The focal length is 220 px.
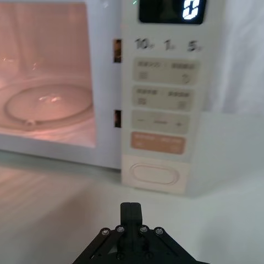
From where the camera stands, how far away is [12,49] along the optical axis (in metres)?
0.50

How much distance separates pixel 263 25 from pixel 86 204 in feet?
1.63

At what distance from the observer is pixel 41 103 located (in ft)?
1.34

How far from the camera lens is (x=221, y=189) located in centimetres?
30.5

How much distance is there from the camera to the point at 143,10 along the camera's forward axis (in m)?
0.17

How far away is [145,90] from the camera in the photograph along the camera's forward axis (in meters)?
0.21

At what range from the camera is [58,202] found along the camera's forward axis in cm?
27.2

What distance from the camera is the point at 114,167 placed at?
1.005 feet

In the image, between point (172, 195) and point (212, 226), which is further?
point (172, 195)

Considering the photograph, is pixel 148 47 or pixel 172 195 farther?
pixel 172 195

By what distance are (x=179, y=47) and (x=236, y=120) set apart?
0.35 meters

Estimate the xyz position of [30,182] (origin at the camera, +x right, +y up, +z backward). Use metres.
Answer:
(-0.144, -0.071, -0.298)

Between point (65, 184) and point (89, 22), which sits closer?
point (89, 22)

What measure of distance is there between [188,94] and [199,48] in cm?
4.1

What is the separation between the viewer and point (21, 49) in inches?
20.39

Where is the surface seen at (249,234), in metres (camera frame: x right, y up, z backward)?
(0.134, -0.116, -0.251)

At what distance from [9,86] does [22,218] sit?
0.34m
